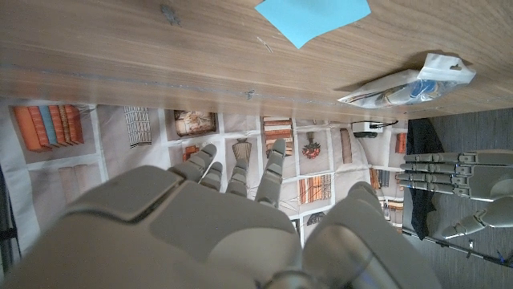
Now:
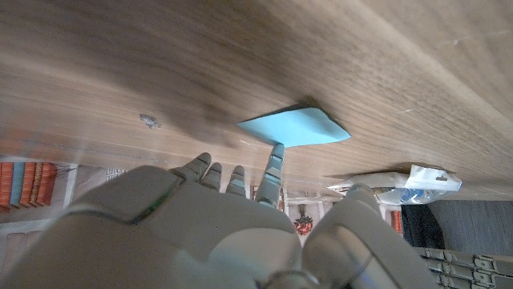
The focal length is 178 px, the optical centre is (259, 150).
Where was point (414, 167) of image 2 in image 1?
[429, 55]
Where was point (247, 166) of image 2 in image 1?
[259, 83]
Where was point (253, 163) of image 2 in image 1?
[266, 76]
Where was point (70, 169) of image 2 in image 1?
[91, 110]
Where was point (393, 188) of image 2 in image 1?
[404, 85]
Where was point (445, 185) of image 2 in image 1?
[458, 75]
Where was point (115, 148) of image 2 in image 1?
[133, 69]
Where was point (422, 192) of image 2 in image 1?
[433, 84]
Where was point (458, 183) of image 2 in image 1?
[472, 73]
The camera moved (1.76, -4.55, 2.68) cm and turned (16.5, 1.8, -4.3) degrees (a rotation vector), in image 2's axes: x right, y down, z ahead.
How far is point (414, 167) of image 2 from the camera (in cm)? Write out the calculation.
Match in image 1: (429, 55)
Lens distortion: small, but non-square pixels can throw off triangulation
Depth ~ 22.6 cm
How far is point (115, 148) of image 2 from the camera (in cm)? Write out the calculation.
Match in image 1: (133, 69)
Lens distortion: small, but non-square pixels can throw off triangulation
Depth ~ 27.4 cm
